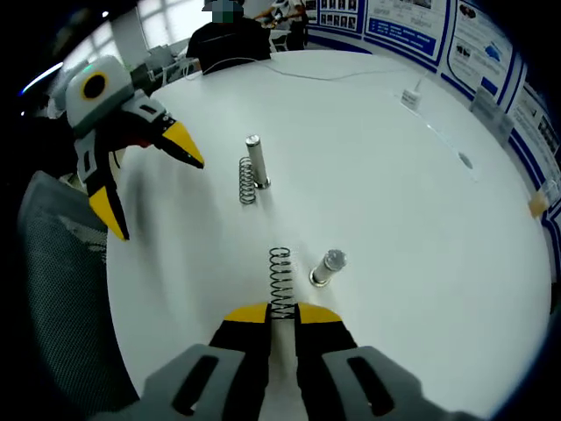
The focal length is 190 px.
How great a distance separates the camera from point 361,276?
0.453ft

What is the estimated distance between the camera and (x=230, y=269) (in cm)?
14.6

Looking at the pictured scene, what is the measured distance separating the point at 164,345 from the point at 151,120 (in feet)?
0.660

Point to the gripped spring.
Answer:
(279,279)

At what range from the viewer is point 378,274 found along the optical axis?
13.7 centimetres

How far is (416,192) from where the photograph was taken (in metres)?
0.175

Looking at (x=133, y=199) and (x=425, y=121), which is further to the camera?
(x=425, y=121)

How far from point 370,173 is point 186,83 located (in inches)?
22.32

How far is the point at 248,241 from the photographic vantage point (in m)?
0.157

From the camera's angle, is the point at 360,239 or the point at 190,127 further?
the point at 190,127

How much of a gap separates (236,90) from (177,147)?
0.275m

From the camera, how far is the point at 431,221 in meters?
0.157

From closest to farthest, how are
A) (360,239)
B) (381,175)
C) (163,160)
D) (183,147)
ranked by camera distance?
(183,147) → (360,239) → (381,175) → (163,160)

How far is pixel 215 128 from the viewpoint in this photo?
24.1cm

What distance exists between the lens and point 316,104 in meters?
0.261

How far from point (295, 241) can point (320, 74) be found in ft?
1.375

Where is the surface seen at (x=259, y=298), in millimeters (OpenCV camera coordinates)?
(-19, 64, 134)

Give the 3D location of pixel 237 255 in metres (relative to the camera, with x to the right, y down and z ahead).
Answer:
(-0.040, 0.033, 0.152)
